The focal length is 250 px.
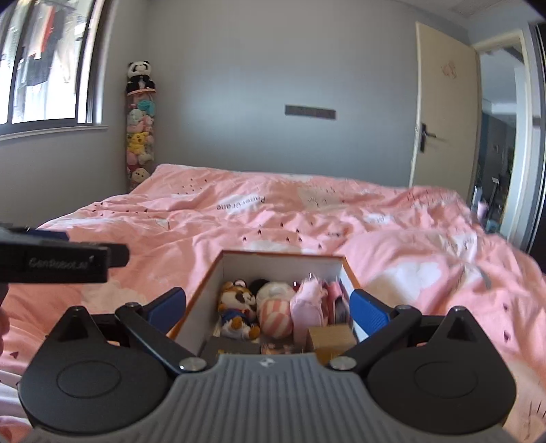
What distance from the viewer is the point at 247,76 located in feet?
6.15

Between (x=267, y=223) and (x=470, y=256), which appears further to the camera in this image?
(x=267, y=223)

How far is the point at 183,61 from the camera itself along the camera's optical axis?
69.95 inches

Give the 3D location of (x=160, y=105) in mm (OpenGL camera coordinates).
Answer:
(-939, 1096, -1903)

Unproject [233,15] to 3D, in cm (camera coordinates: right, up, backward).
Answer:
(-31.1, 190.9, -164.9)

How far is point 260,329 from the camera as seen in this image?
1.180 ft

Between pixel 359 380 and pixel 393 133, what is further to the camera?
pixel 393 133

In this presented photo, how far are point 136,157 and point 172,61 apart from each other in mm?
913

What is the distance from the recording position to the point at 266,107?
198.0cm

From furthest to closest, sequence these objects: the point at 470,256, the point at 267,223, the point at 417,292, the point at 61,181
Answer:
the point at 61,181, the point at 267,223, the point at 470,256, the point at 417,292

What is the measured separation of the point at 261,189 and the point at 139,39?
2.09m

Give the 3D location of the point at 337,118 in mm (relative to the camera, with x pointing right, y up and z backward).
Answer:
(590, 969, -2001)

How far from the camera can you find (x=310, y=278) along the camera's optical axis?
1.396 ft

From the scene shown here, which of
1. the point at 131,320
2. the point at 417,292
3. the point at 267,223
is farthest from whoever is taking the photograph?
the point at 267,223

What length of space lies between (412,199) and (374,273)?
0.83 meters

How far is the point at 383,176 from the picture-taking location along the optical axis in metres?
2.13

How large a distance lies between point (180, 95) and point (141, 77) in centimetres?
40.2

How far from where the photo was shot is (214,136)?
2.02 m

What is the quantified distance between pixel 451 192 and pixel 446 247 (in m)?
0.76

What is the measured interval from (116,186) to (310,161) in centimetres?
175.4

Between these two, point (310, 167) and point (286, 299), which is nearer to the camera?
point (286, 299)

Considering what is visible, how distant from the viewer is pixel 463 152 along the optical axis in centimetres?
177.0

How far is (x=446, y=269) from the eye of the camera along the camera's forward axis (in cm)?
34.9
